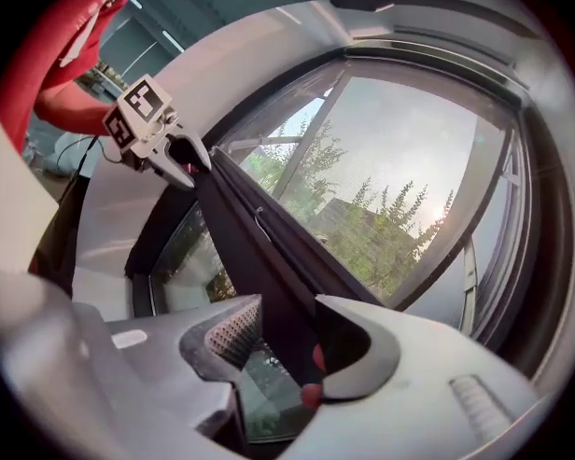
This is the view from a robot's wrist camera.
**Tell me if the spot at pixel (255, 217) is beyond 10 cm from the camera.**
yes

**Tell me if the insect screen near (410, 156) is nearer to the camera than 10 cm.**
no

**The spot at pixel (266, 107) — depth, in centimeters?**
37.4 cm

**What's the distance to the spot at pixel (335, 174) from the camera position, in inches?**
20.0 in

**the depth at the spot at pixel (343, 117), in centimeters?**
47.0 cm

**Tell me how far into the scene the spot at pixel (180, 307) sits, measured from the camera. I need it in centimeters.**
58.7 cm

